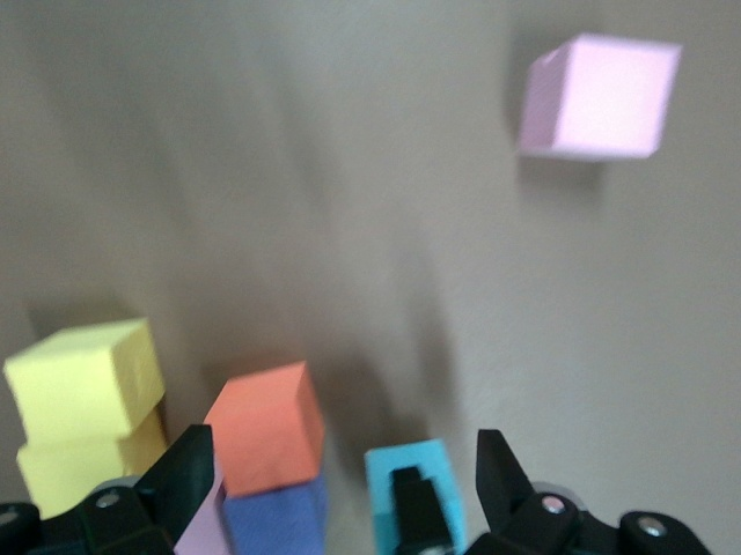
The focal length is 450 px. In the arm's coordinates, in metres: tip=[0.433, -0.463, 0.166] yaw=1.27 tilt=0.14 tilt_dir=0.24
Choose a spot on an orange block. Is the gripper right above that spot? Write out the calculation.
Orange block: at (263, 416)
Going straight down, the gripper lands at: (343, 318)
Offset right in the image: about -0.050 m
Offset up in the image: about -0.041 m
Image right, in the arm's axes = (cos(yaw), sin(yaw)) = (cos(1.27), sin(1.27)) = (0.296, 0.955)
Image up, in the arm's axes = (-sin(yaw), cos(yaw)) = (-0.955, 0.296)
Move = offset right * image right + offset up * image up = -0.050 * (0.296, 0.955) + (-0.041) * (-0.955, 0.296) = (0.024, -0.060) m
Target = tip + move = (0.433, -0.463) + (0.024, -0.060) = (0.457, -0.523) m
Distance to move = sqrt(0.024^2 + (-0.060)^2) = 0.065 m
Lined up (within 0.02 m)? 0.065 >= 0.02, so no
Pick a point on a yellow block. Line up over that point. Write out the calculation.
Yellow block: at (88, 382)
Going straight down, the gripper lands at: (343, 318)
Offset right in the image: about -0.156 m
Offset up in the image: about -0.018 m
Image right, in the arm's axes = (cos(yaw), sin(yaw)) = (cos(1.27), sin(1.27)) = (0.296, 0.955)
Image up, in the arm's axes = (-sin(yaw), cos(yaw)) = (-0.955, 0.296)
Move = offset right * image right + offset up * image up = -0.156 * (0.296, 0.955) + (-0.018) * (-0.955, 0.296) = (-0.029, -0.154) m
Target = tip + move = (0.433, -0.463) + (-0.029, -0.154) = (0.404, -0.617) m
Distance to move = sqrt((-0.029)^2 + (-0.154)^2) = 0.157 m
Lined up already (within 0.02 m)? 0.157 >= 0.02, so no
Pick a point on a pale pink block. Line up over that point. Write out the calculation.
Pale pink block: at (202, 538)
Going straight down, the gripper lands at: (343, 318)
Offset right in the image: about -0.094 m
Offset up in the image: about -0.121 m
Image right, in the arm's axes = (cos(yaw), sin(yaw)) = (cos(1.27), sin(1.27)) = (0.296, 0.955)
Image up, in the arm's axes = (-sin(yaw), cos(yaw)) = (-0.955, 0.296)
Move = offset right * image right + offset up * image up = -0.094 * (0.296, 0.955) + (-0.121) * (-0.955, 0.296) = (0.088, -0.126) m
Target = tip + move = (0.433, -0.463) + (0.088, -0.126) = (0.521, -0.589) m
Distance to move = sqrt(0.088^2 + (-0.126)^2) = 0.154 m
Lined up already (within 0.02 m)? 0.154 >= 0.02, so no
